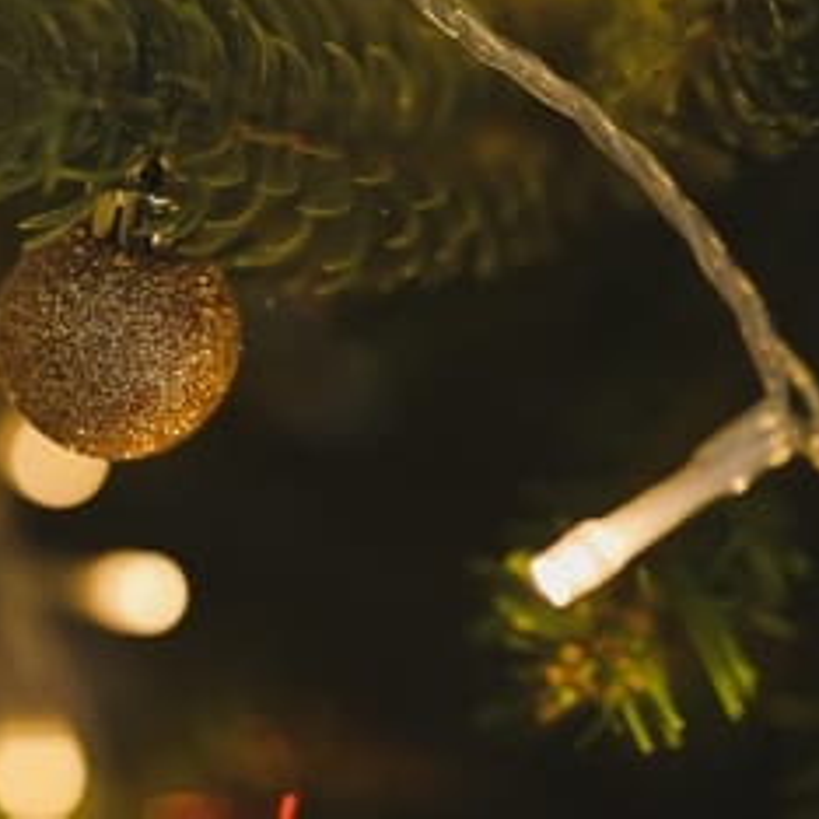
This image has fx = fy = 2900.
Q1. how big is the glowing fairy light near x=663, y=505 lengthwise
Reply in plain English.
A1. Around 4 cm long.

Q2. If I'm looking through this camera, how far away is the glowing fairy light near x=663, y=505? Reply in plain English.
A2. The glowing fairy light near x=663, y=505 sits about 34 cm away.

